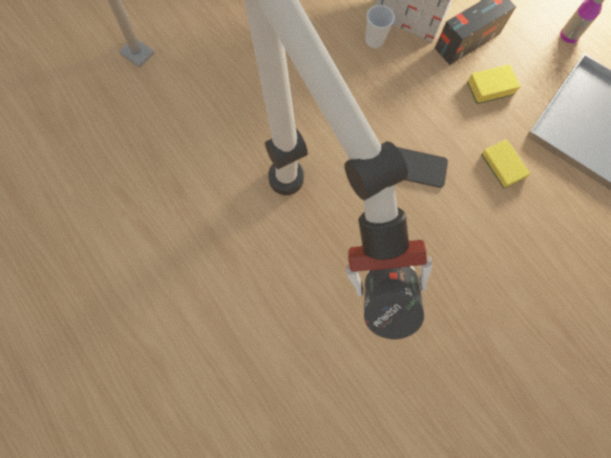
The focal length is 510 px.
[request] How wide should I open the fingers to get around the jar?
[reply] 8.5cm
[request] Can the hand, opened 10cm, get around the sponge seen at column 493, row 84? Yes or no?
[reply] Yes
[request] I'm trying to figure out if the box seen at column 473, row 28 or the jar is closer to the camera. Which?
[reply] The jar
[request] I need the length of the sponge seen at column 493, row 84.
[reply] 11.0cm
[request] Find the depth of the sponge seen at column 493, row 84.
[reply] 121.8cm
